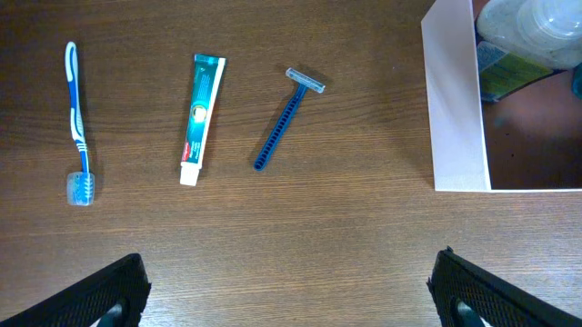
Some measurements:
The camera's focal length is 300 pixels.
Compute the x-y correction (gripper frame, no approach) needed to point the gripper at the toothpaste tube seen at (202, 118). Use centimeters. left 9.3 centimetres and down 2.2 centimetres
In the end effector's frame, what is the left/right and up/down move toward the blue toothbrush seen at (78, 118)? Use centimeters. left 23.7 centimetres and down 2.6 centimetres
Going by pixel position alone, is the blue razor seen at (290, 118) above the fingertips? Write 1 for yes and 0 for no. 1
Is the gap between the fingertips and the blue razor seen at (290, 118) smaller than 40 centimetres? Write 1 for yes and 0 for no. 1
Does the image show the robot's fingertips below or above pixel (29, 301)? above
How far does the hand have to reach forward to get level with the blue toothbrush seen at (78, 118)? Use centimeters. 24.4 centimetres
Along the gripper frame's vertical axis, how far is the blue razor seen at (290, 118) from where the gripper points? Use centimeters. down 2.4 centimetres
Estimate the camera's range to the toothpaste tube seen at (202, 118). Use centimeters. 31.1 centimetres
